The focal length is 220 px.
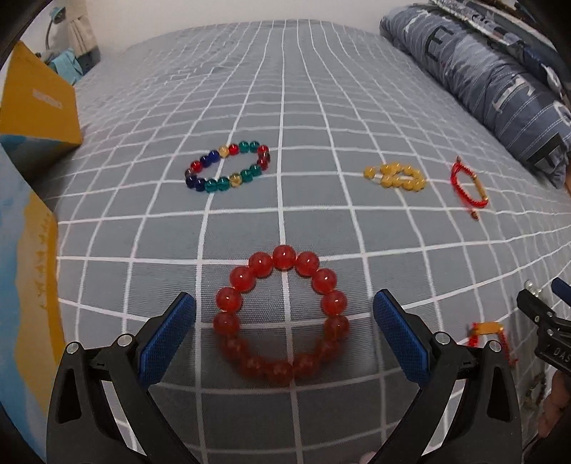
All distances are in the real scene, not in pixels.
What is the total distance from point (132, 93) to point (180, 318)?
0.502m

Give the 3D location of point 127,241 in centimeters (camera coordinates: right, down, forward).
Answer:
(-11.3, 0.5, 12.9)

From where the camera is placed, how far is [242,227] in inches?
5.46

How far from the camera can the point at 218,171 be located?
169 mm

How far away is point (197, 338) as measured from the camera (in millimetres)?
102

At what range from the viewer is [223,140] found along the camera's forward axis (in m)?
0.195

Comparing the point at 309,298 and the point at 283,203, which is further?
the point at 283,203

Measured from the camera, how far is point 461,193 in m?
0.168

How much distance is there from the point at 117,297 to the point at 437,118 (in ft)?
1.614

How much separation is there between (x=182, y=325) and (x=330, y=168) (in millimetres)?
157

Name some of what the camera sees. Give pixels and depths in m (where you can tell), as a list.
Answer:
- red bead bracelet (282, 318)
- multicoloured bead bracelet (228, 166)
- yellow bead bracelet (396, 177)
- grey grid-checked bedsheet (321, 107): 0.246 m

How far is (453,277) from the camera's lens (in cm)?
12.5

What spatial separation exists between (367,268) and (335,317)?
0.038 meters

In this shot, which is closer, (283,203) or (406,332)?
(406,332)

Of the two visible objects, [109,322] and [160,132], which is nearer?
[109,322]

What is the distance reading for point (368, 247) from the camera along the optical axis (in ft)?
0.444

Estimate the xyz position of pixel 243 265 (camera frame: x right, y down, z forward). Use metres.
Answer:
(-0.024, 0.018, 0.125)

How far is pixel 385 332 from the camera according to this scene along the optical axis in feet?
0.300
